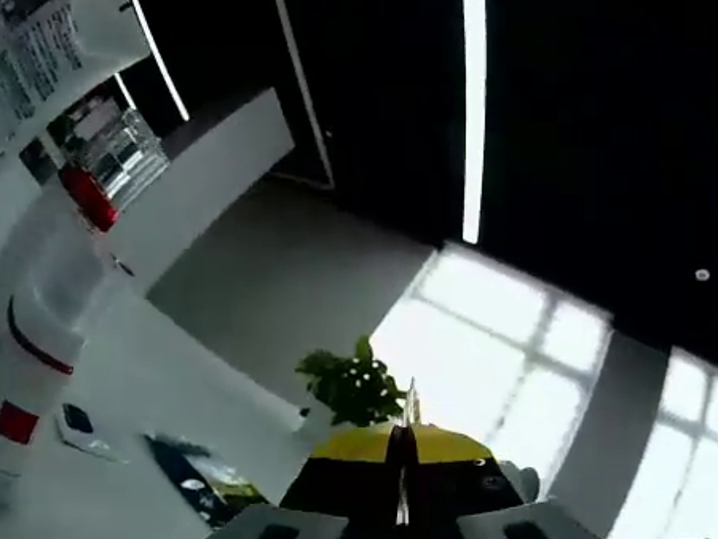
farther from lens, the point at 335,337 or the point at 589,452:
the point at 335,337
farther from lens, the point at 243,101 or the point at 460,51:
the point at 243,101
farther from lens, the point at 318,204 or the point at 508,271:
the point at 318,204
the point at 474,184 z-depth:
7.1 ft
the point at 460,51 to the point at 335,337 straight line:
7.5 ft
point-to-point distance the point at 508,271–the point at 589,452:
5.5 ft
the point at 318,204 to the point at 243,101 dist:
4.6 ft
